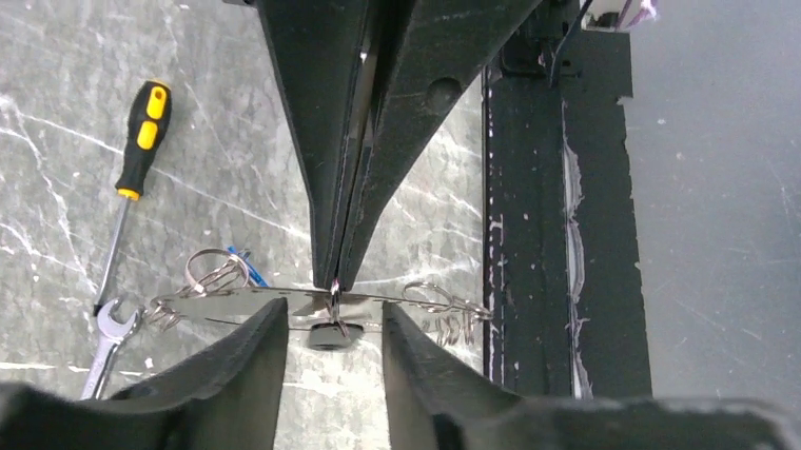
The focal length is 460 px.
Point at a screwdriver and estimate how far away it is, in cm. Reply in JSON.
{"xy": [151, 108], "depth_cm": 37.1}
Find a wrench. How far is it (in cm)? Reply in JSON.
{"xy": [116, 331], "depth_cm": 35.0}
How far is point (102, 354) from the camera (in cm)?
34.9
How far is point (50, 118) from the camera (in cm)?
40.5
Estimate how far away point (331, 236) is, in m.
0.13
